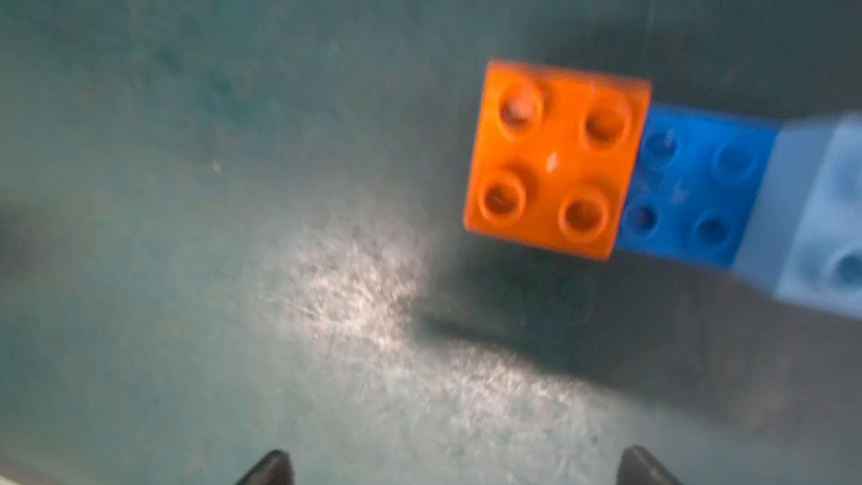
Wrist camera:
**Question:** From the camera's view, to sweep the dark blue brick located at (694,183) away from the gripper, do you sweep to the left?
**Answer:** no

**Question:** Which way should the gripper move sideways to bump into the dark blue brick located at (694,183), right or left, from the camera's view?
**Answer:** right

